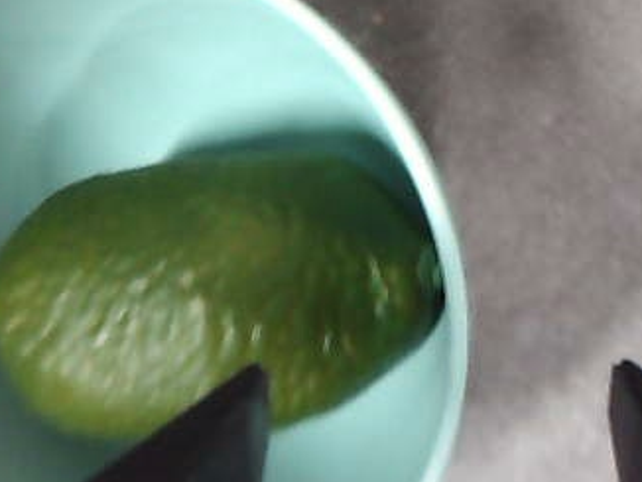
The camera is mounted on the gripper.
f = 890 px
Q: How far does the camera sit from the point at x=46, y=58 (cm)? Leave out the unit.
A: 17.9
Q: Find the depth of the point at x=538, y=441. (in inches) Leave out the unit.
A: 7.4
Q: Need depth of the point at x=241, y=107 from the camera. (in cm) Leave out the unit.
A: 19.0
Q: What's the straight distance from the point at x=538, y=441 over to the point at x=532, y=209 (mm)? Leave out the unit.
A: 50
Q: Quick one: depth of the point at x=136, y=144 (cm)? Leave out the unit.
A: 19.8
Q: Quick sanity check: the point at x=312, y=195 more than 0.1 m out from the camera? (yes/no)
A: Yes.
